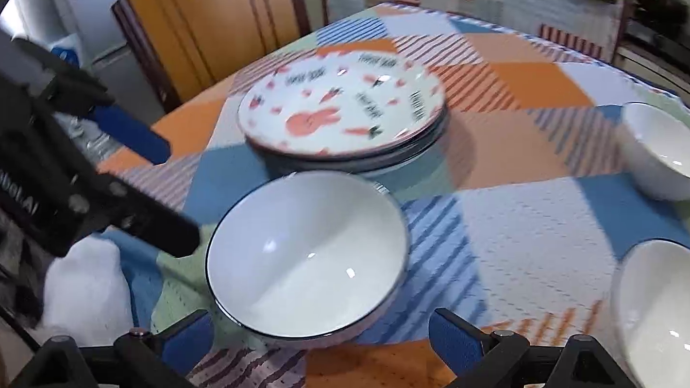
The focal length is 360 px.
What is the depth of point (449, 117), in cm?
35.3
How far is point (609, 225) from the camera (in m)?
0.234
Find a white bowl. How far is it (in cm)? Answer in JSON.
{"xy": [307, 260], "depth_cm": 25.2}
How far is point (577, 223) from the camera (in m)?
0.243
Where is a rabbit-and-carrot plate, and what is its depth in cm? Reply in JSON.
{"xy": [356, 102], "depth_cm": 35.3}
